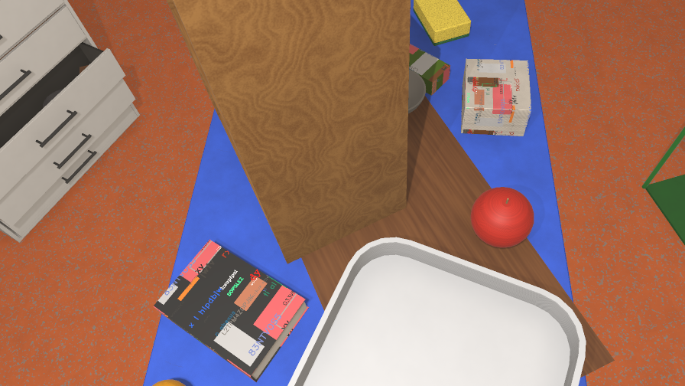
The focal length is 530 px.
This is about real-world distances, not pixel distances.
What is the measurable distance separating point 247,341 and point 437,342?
0.246m

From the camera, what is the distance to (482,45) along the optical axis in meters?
0.966

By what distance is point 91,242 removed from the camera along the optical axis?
189.8 cm

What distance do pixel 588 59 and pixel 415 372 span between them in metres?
1.887

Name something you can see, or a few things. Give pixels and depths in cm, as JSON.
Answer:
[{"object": "book", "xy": [232, 309], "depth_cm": 70.7}, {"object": "sponge", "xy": [443, 20], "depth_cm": 95.9}, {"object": "box", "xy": [495, 97], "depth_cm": 81.5}]

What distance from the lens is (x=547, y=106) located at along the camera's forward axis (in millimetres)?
2034

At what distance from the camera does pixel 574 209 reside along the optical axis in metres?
1.792

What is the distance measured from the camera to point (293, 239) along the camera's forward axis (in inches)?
28.42

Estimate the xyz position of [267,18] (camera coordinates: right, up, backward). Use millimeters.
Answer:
(-61, 141, -430)

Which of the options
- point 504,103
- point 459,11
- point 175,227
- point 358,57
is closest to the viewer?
point 358,57

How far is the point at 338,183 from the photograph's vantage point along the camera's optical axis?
66.5 centimetres

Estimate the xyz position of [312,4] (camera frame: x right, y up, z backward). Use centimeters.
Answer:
(-2.5, 15.6, -43.8)

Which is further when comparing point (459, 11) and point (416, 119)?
point (459, 11)

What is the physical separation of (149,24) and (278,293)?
2186 millimetres

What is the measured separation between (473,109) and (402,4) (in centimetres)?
36.2

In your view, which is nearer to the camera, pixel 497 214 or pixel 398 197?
pixel 497 214

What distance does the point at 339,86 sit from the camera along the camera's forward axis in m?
0.530

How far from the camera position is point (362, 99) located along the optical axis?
1.839ft
